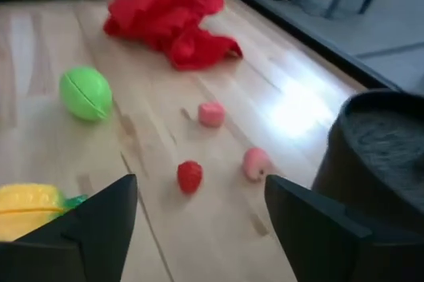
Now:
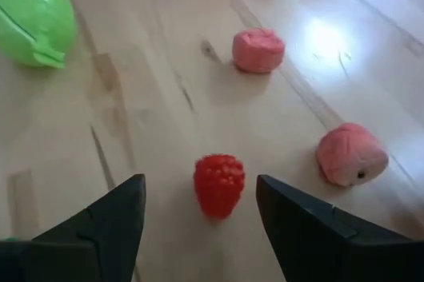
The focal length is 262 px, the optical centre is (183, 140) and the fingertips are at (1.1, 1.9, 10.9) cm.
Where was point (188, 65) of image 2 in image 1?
[173, 122]
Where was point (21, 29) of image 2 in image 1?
[89, 100]
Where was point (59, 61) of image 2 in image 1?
[106, 117]
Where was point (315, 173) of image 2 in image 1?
[242, 174]
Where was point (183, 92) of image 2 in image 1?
[171, 135]
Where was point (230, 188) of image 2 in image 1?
[195, 177]
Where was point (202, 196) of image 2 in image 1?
[180, 182]
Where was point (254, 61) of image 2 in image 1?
[209, 118]
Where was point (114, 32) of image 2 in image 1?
[130, 104]
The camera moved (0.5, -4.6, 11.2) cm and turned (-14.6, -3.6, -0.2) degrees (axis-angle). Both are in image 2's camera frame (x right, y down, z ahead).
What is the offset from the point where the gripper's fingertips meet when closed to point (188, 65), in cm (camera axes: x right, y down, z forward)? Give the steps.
Same point in image 1: (173, 122)
Lens distortion: small
With the camera's turn undone = (173, 122) rotated by (14.6, 3.6, 0.2) degrees = (190, 52)
Parallax in y = 52 - 65 = -13 px
Pixels from centre = 52 - 140 = -88 px
Depth = (focal length * move down - pixels from centre * move ahead) / parallax = (262 * (-4.6) - (-88) * 11.2) / (-13) = (-1205.2 - (-985.6)) / (-13) = -219.6 / (-13) = 16.9 cm
Right of the camera = (x - centre x) * depth / focal length = (188 - 183) * 16.9 / 262 = 0.3 cm
Down from the camera = (y - centre y) * depth / focal length = (65 - 140) * 16.9 / 262 = -4.8 cm
From the fingertips = (right, down, depth) - fingertips = (0.3, -4.8, 16.9) - (1.1, 1.9, 10.9) = (-0.8, -6.7, 6.0) cm
Would the fingertips close on that exact spot? no
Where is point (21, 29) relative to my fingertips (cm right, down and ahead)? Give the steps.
Same point in image 1: (89, 100)
Lens distortion: small
With the camera's turn undone = (89, 100) rotated by (14.6, 3.6, 0.2) degrees = (101, 29)
Parallax in x = 101 - 21 = 80 px
Pixels from centre = 101 - 183 = -82 px
Depth = (focal length * move right - pixels from centre * move ahead) / parallax = (262 * 0.5 - (-82) * 11.2) / 80 = (131 - (-918.4)) / 80 = 1049.4 / 80 = 13.1 cm
Right of the camera ≈ -8.2 cm
Down from the camera ≈ -5.7 cm
From the fingertips = (right, down, depth) - fingertips = (-8.2, -5.7, 13.1) - (1.1, 1.9, 10.9) = (-9.3, -7.6, 2.2) cm
Would the fingertips close on that exact spot? no
